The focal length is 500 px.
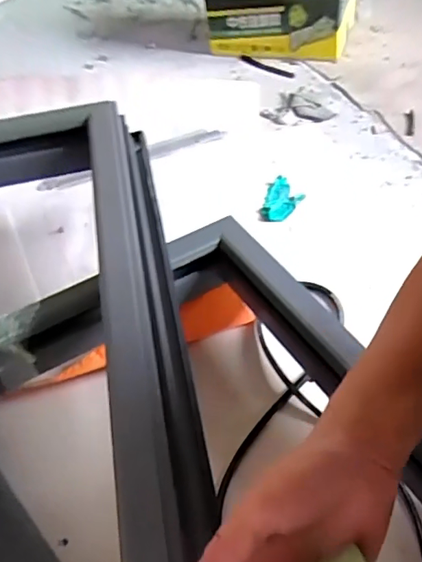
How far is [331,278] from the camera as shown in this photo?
2.886 feet

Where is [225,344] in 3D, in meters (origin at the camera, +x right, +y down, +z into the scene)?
(0.024, 0.095, 0.699)

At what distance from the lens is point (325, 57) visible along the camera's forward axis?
1305 mm

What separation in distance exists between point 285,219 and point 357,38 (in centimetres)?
68.5

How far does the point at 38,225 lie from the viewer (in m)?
0.941

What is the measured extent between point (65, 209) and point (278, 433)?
1.948 ft

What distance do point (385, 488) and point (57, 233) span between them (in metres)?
0.772

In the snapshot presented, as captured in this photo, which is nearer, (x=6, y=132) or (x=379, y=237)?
(x=6, y=132)

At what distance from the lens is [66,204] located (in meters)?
0.976

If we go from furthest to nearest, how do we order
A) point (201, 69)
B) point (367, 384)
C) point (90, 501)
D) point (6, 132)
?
point (201, 69) → point (6, 132) → point (90, 501) → point (367, 384)

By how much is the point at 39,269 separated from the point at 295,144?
0.545 m

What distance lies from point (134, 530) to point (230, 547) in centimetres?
12.5

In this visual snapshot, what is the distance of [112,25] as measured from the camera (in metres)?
1.584

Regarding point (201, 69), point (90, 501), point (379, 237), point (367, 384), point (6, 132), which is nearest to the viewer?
point (367, 384)

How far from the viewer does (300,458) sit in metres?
0.244

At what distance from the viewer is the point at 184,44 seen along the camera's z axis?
1.500 meters

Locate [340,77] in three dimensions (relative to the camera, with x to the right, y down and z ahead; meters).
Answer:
(0.309, -0.441, 1.235)

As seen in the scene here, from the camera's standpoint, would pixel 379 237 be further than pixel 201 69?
No

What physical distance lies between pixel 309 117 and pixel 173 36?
1.856ft

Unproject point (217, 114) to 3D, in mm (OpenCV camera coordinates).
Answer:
(25, -325, 1143)

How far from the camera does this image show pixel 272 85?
1.235 metres

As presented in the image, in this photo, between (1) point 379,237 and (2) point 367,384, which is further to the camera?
(1) point 379,237

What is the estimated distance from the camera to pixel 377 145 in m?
1.013
